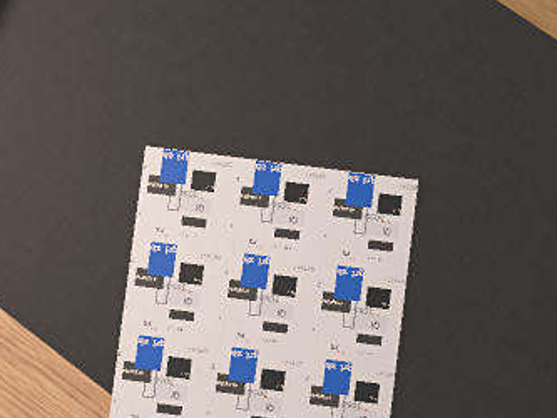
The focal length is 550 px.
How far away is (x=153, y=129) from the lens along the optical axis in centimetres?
42.6

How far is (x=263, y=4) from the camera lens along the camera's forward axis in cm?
43.9

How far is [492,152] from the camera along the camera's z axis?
0.431m

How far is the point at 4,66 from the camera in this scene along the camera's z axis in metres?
0.429

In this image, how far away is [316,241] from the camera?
0.418m

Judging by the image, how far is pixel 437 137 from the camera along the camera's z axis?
43.1 centimetres

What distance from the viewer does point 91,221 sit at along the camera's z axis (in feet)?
1.369

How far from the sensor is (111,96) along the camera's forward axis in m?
0.428

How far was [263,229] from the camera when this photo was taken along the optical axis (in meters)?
0.418
